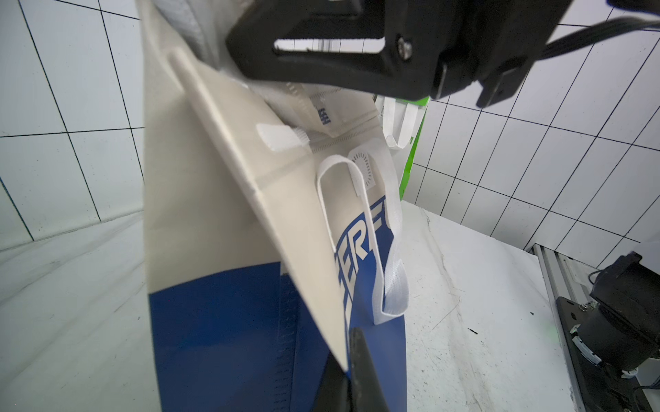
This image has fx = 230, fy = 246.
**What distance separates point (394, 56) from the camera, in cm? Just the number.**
9.2

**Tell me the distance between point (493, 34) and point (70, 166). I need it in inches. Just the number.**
22.4

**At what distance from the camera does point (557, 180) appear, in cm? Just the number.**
52.9

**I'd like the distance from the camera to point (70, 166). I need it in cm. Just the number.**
37.3

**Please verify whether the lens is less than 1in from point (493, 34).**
No

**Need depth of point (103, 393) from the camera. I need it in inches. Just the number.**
8.1

